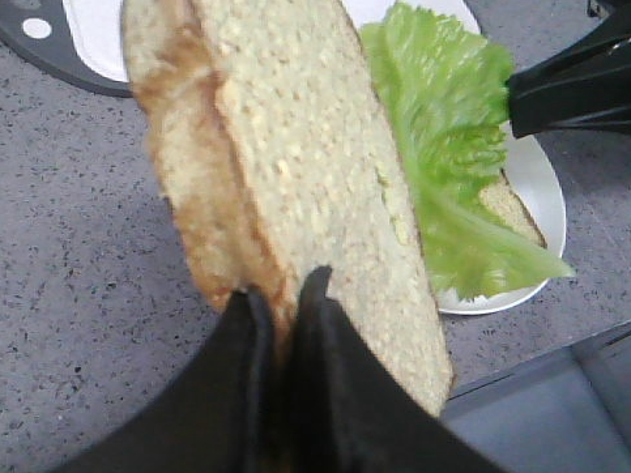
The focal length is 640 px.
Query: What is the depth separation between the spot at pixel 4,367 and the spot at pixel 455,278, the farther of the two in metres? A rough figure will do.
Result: 0.07
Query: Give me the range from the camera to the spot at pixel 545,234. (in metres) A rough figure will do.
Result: 0.39
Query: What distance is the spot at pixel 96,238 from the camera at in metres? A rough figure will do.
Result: 0.31
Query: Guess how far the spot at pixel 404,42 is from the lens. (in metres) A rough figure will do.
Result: 0.32
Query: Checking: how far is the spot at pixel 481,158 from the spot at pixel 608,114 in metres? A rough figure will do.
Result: 0.06
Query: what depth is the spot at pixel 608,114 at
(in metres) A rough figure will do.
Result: 0.32
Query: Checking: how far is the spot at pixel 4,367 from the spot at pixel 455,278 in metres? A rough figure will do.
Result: 0.22
